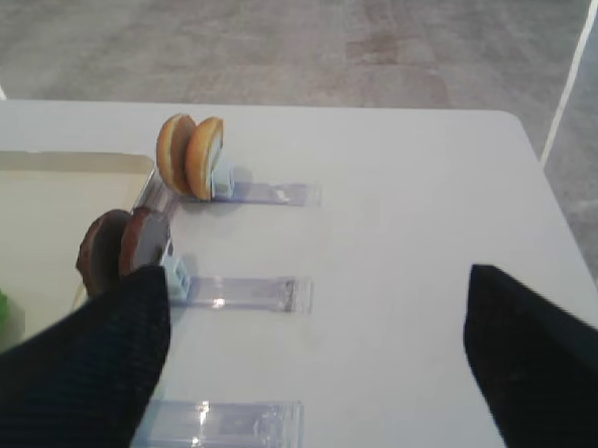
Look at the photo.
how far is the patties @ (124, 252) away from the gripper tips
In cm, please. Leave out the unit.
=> 32.7
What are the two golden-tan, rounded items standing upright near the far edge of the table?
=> Burger bun halves
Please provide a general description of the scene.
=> A white table holds several burger-style food items standing upright in pairs on its left side, beside a cream-coloured tray. Clear strips lie flat across the table, and a grey floor is visible behind it. Two dark gripper fingers extend into the lower part of the view.
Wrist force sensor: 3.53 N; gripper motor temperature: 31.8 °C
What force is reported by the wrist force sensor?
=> 3.53 N
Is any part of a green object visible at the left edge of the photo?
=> Yes, part of a green object is visible there.
